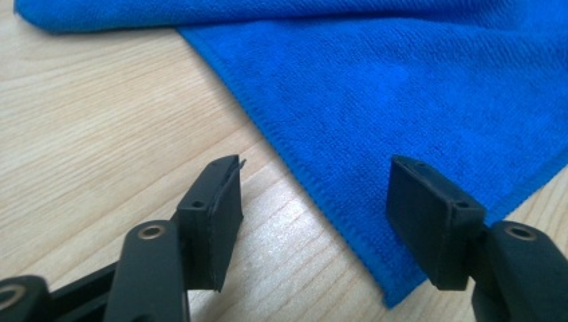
**Question:** Less than 4.6 centimeters between the lens and the spot at pixel x=28, y=248?
**Answer:** no

**Question:** Tell me which of the spot at pixel x=551, y=15 and the spot at pixel x=464, y=79 sits nearer to the lens. Tell me briefly.
**Answer:** Going with the spot at pixel x=464, y=79.

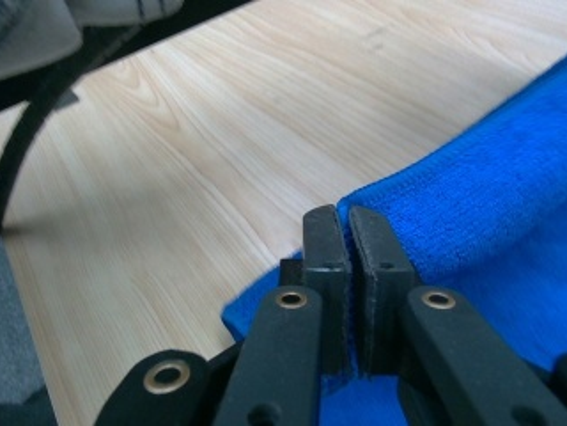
**Question:** Less than 20 centimeters between the lens and the spot at pixel x=215, y=39?
**Answer:** no

**Question:** Tell me which of the spot at pixel x=388, y=34 and the spot at pixel x=406, y=146 sits nearer to the lens. Tell me briefly.
**Answer:** Going with the spot at pixel x=406, y=146.

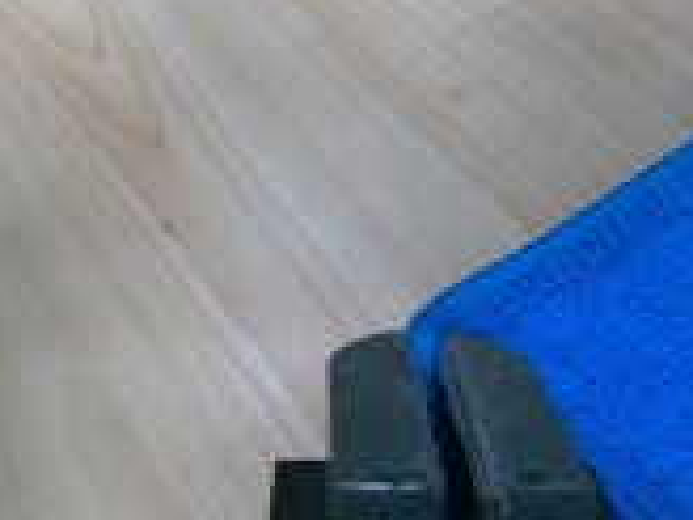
**Question:** Less than 10 centimeters between the lens and the spot at pixel x=44, y=399?
**Answer:** no

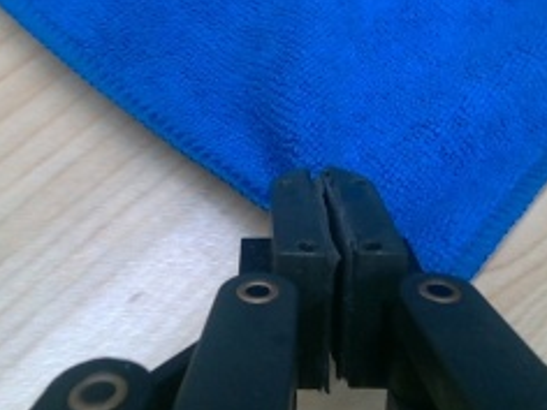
**Question:** Less than 20 centimeters between the lens and the spot at pixel x=24, y=144?
**Answer:** yes

